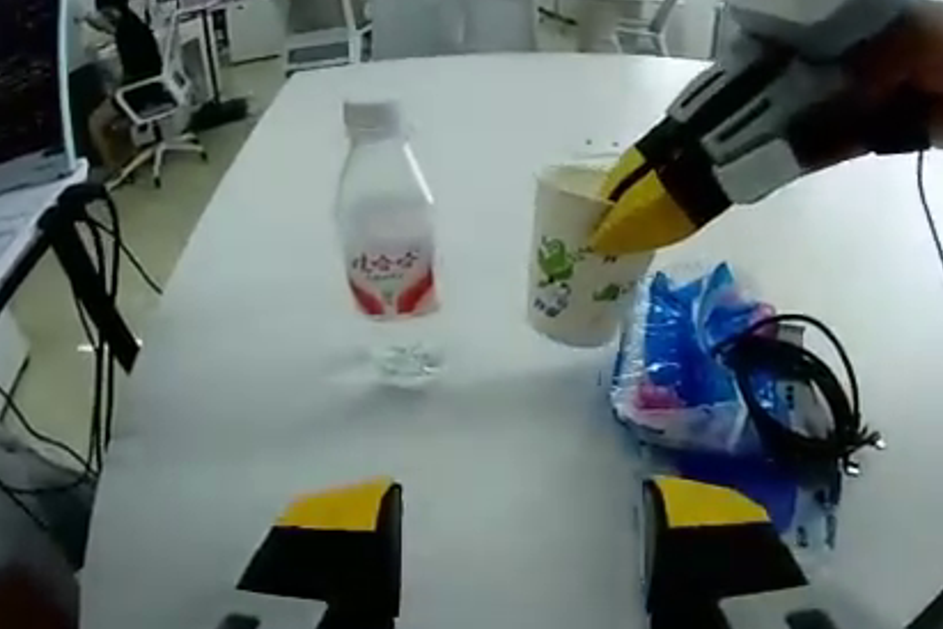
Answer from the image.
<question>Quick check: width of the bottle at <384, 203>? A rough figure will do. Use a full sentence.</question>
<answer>A grasp on the bottle at <384, 203> requires a jaw opening of about 0.04 meters.</answer>
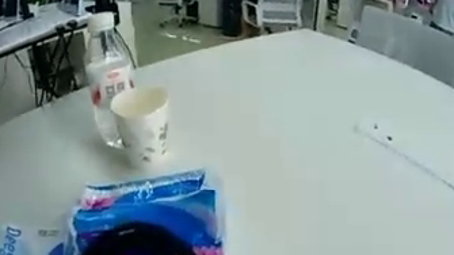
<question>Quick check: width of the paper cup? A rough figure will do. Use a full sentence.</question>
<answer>A grasp on the paper cup requires a jaw opening of about 0.05 meters.</answer>
